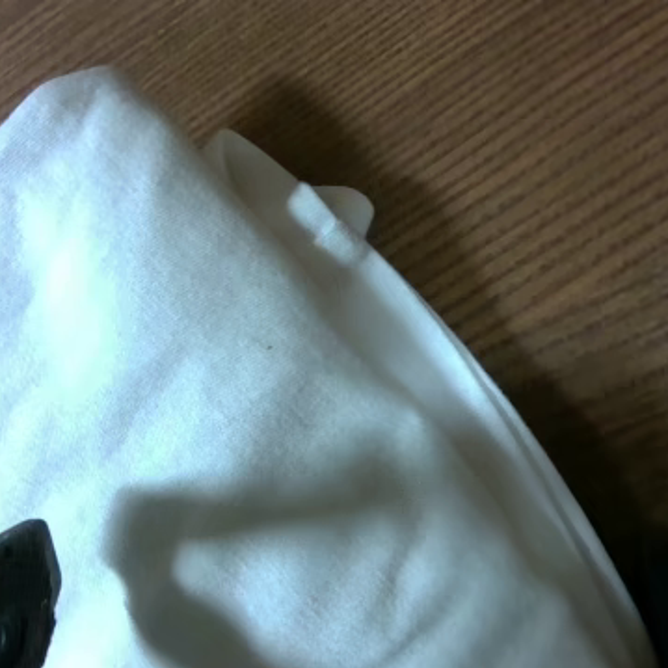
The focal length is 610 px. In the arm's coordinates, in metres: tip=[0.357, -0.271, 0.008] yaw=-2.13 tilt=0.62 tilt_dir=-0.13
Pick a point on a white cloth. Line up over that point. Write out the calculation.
White cloth: pixel (129, 356)
Going straight down, the gripper lands at: (362, 552)
Gap right in the image ≈ -0.041 m
Gap up in the image ≈ 0.032 m
Image right, in the arm's axes = (cos(yaw), sin(yaw)) = (cos(-2.13), sin(-2.13)) = (-0.531, -0.848)
Image up, in the arm's axes = (-sin(yaw), cos(yaw)) = (0.848, -0.531)
Move = gap right · image right + gap up · image up = -0.041 · (-0.531, -0.848) + 0.032 · (0.848, -0.531) = (0.049, 0.018) m
Goal = tip + move = (0.357, -0.271) + (0.049, 0.018) = (0.406, -0.253) m
Distance to move = √(0.049² + 0.018²) = 0.052 m
Lined up already (within 0.02 m)? 0.052 ≥ 0.02, so no
